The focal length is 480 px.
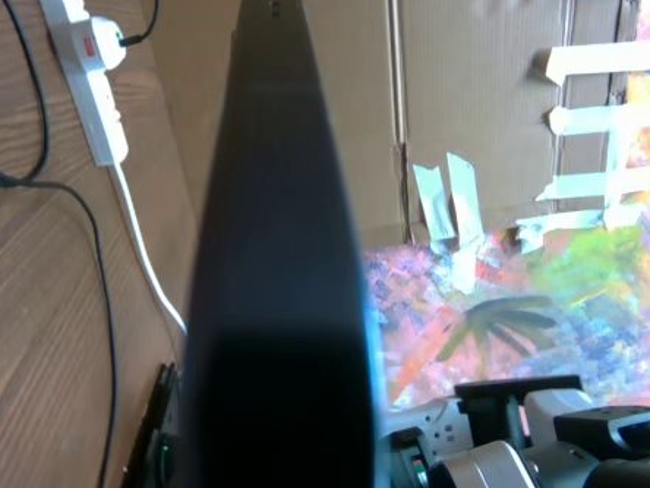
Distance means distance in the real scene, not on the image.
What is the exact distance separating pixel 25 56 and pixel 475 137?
0.808 meters

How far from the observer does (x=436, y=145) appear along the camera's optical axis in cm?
97.7

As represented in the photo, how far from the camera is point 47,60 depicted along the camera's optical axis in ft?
1.437

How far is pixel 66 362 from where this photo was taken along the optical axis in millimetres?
396

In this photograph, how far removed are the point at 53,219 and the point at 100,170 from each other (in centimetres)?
13.4

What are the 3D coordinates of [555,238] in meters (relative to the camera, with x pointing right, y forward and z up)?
(0.498, 1.096, 0.012)

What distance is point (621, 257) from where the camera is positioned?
3.728 ft

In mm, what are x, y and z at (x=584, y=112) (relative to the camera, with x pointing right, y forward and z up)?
(502, 984, 257)

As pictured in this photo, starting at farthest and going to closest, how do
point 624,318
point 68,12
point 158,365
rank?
point 624,318, point 158,365, point 68,12

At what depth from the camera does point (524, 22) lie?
901 millimetres

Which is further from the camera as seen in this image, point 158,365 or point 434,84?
point 434,84

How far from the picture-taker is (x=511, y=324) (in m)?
1.180

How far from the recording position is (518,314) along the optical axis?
1170 millimetres

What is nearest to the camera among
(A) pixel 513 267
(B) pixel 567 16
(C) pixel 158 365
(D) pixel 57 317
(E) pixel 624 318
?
(D) pixel 57 317

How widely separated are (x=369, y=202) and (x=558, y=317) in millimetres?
554

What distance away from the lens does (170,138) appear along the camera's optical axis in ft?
2.851

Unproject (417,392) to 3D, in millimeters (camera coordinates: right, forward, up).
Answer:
(232, 1239, -377)

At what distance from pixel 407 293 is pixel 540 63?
0.530 metres

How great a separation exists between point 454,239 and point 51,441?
2.902 ft

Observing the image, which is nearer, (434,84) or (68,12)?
(68,12)

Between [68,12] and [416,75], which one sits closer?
[68,12]

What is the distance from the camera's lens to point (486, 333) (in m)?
1.185

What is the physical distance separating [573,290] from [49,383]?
1124 millimetres
